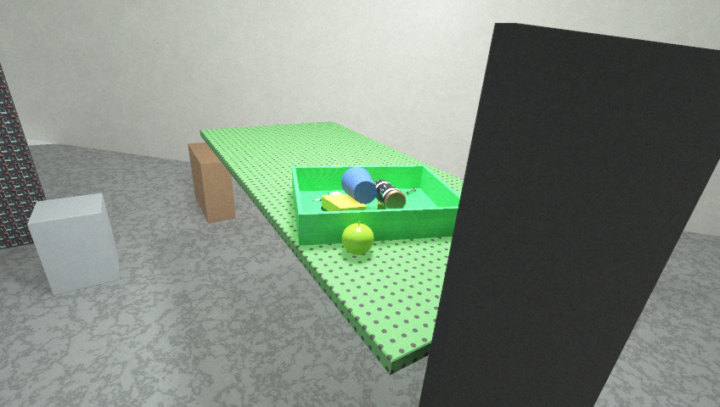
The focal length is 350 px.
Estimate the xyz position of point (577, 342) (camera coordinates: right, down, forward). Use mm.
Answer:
(395, 252, 644)

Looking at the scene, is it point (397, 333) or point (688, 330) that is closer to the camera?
point (397, 333)

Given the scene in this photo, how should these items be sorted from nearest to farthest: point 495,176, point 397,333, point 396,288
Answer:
1. point 495,176
2. point 397,333
3. point 396,288

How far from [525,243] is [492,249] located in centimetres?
5.8

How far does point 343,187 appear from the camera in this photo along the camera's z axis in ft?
3.007

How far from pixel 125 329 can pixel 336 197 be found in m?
1.450

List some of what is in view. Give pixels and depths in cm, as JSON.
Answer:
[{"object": "can", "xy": [390, 195], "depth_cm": 80.8}, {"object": "cup", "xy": [359, 185], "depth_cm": 83.0}]

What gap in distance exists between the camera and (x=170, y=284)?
6.507ft

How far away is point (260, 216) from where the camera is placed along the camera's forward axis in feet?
9.133

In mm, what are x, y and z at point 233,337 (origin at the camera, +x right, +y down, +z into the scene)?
(-598, 630, 1671)

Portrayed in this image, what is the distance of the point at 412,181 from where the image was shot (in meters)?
1.090

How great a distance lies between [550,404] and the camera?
715mm

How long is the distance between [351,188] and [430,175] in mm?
292

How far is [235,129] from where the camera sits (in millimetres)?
1636

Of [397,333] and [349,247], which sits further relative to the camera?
[349,247]

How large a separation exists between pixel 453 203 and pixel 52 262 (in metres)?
2.013

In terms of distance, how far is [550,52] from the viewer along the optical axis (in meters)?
0.283

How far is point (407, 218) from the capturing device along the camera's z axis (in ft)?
2.606
